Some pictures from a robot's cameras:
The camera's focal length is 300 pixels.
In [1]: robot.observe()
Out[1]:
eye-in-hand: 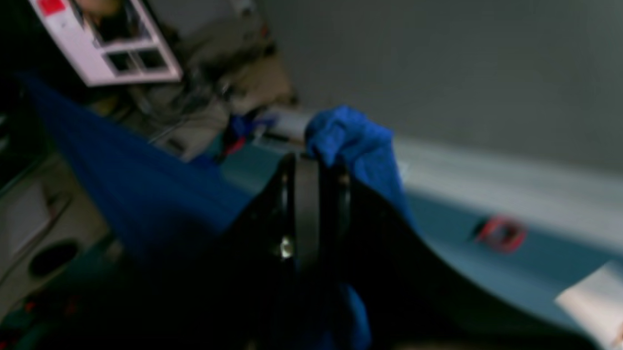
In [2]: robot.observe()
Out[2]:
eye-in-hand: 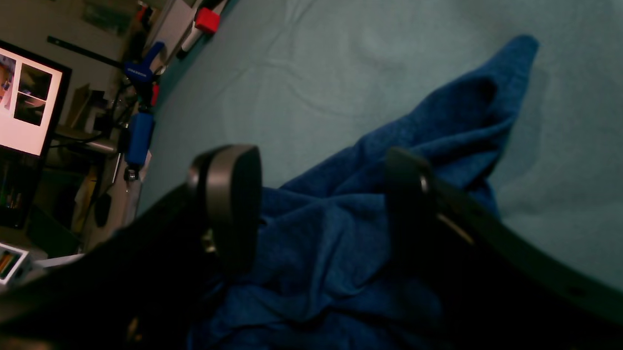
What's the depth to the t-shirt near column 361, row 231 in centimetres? Roughly 16.9 cm from the viewpoint.
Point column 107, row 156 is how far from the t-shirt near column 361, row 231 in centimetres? ~122.2 cm
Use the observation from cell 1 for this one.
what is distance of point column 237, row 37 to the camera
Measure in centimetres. It's 126.9 cm away.
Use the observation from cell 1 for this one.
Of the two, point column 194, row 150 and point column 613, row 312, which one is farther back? Point column 194, row 150, it's more distant.
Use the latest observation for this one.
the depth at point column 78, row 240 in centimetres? Somewhere near 115.4 cm.
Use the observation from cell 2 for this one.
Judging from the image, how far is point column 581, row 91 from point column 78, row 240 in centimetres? Straight line: 145.1 cm.
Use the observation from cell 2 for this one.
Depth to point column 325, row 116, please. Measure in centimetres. Approximately 25.1 cm.
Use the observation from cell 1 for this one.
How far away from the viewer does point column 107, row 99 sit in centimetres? Somewhere near 117.7 cm.
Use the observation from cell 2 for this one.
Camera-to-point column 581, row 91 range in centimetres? 12.3 cm, roughly.
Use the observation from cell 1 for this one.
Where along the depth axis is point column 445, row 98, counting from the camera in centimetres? 47.5 cm or so.
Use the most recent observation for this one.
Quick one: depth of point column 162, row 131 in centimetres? Estimated at 64.5 cm.
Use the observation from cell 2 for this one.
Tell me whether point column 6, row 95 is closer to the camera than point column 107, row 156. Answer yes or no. Yes
